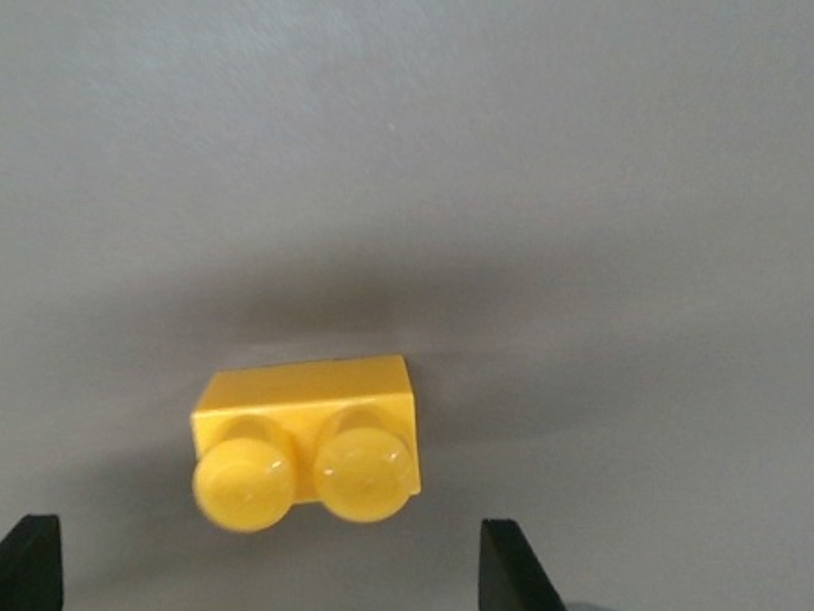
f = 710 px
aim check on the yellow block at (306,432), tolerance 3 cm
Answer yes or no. yes
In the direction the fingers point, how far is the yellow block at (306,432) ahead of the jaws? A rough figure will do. about 3 cm
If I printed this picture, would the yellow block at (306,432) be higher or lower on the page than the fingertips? higher
